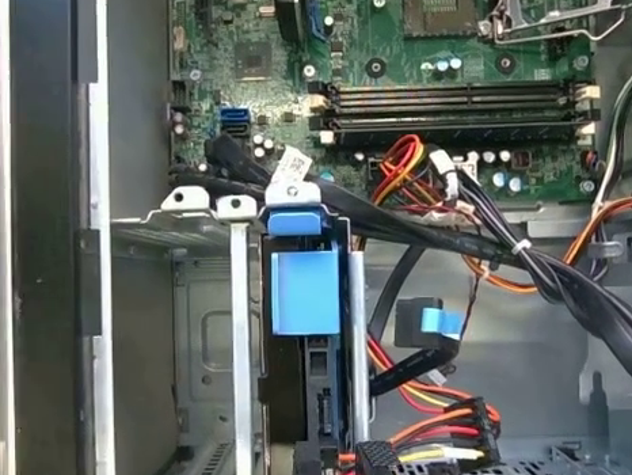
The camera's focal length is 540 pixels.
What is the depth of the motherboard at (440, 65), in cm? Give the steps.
Real size ≈ 24.3 cm
Endpoints: (171, 65), (591, 65)
Size in the image = 591 - 171 = 420 px
Distance = focal length × real size / size in the image = 540 × 24.3 / 420 = 31.2 cm
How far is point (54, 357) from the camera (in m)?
0.155
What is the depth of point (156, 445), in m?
0.263
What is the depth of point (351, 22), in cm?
31.4
